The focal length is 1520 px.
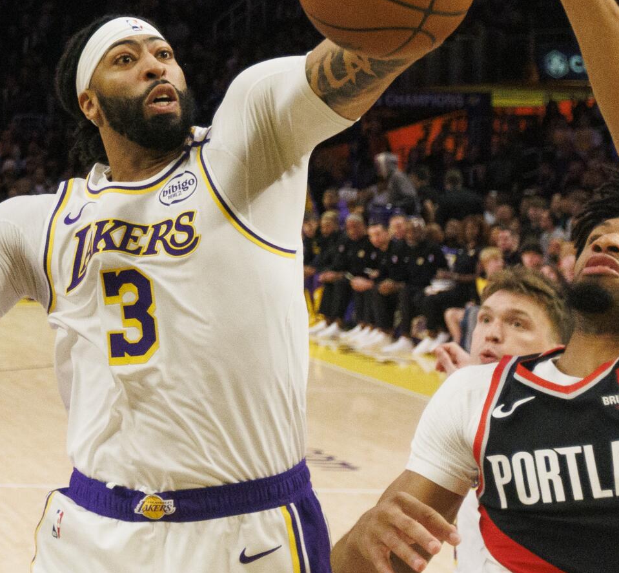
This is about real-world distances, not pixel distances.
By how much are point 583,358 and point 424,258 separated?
37.2 feet

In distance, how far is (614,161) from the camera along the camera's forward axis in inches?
761

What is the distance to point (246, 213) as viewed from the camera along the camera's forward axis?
10.5 ft

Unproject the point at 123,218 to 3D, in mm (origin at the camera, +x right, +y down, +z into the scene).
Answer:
(-406, -148, 3307)

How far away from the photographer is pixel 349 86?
9.63 feet

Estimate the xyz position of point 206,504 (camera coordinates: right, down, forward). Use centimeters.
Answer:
(-21, 45, 315)

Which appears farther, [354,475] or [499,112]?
[499,112]

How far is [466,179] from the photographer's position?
2076 centimetres

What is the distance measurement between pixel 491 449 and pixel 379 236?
11.7m

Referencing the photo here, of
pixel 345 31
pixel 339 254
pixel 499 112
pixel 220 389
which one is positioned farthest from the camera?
pixel 499 112

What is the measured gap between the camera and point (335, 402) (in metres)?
11.9

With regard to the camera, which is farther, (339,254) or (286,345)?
(339,254)

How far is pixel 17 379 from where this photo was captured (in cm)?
1304

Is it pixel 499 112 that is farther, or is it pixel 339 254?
pixel 499 112

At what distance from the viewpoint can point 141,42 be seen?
11.4 ft

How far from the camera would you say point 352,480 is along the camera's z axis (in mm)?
9375

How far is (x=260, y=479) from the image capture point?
3.20 meters

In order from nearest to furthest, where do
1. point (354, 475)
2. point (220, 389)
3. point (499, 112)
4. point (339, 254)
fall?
point (220, 389) → point (354, 475) → point (339, 254) → point (499, 112)

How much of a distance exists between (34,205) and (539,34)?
65.1ft

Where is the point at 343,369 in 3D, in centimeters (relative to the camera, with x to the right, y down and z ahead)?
(29, 73, 1361)

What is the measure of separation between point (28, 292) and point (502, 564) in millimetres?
1419

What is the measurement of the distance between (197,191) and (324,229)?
13.1m

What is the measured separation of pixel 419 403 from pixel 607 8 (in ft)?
32.6
